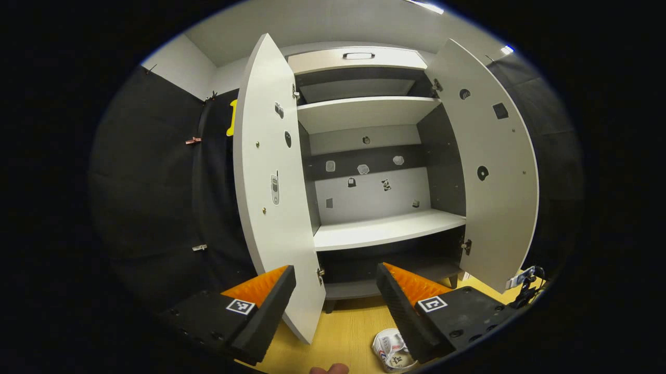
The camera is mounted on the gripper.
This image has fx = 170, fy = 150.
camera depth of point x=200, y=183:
757 millimeters
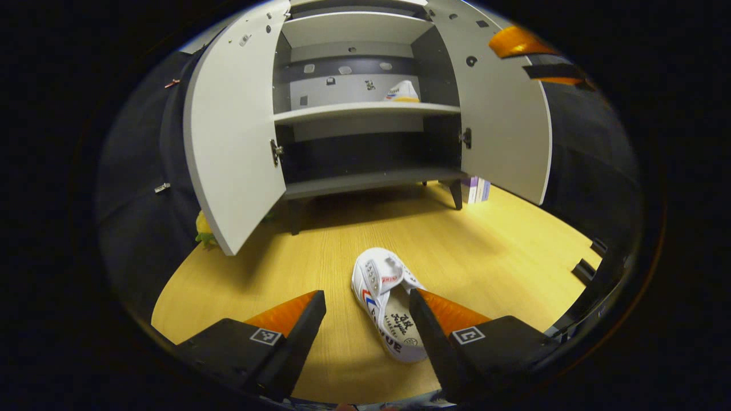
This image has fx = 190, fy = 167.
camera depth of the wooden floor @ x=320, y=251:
384 millimeters
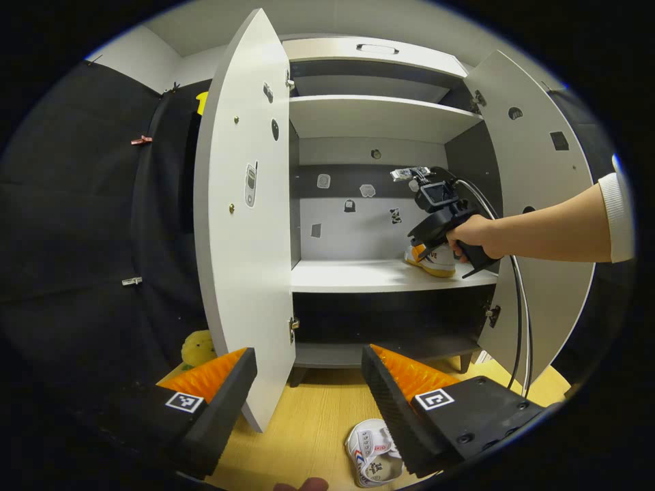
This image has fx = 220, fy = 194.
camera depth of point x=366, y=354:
132 millimeters
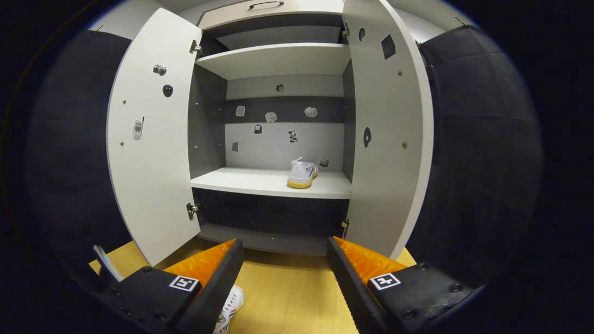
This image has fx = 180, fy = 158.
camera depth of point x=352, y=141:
507 millimeters
